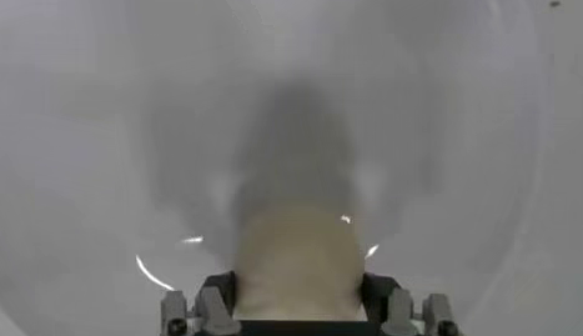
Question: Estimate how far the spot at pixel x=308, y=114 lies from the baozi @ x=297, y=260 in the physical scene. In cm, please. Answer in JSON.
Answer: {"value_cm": 8.1}

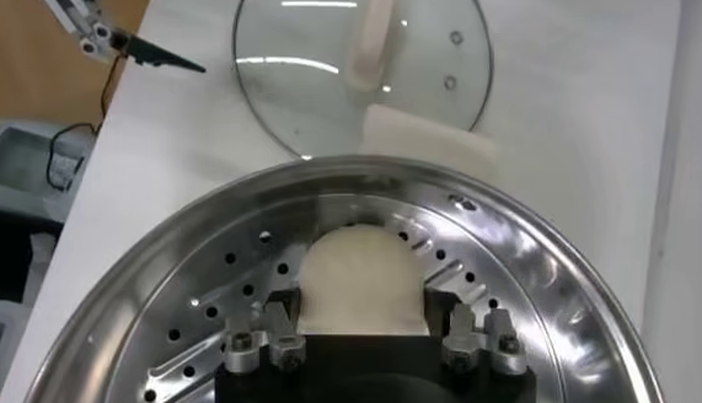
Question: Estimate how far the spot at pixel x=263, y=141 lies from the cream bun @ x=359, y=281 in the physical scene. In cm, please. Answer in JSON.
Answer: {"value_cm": 23.8}

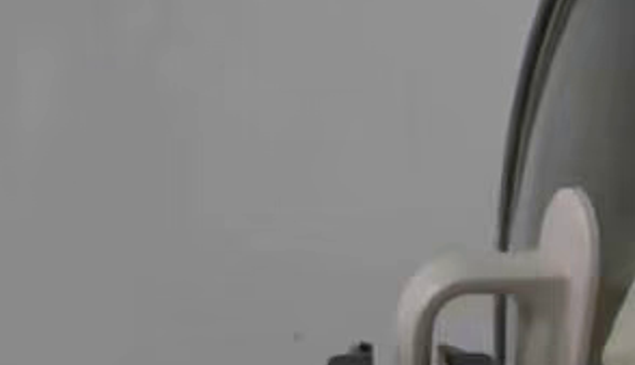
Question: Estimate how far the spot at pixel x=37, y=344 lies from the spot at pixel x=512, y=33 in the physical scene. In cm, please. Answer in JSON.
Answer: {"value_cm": 39.5}

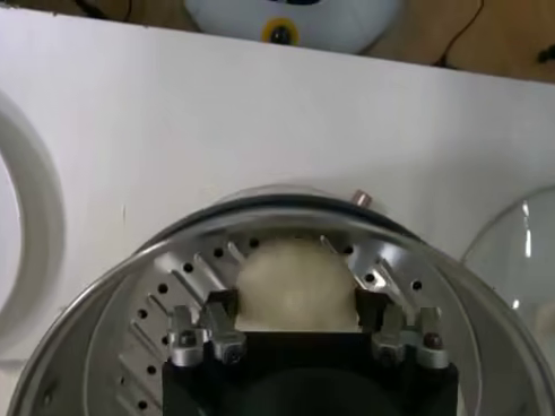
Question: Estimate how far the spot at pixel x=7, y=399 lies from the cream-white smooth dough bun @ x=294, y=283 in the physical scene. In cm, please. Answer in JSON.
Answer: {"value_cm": 40.0}

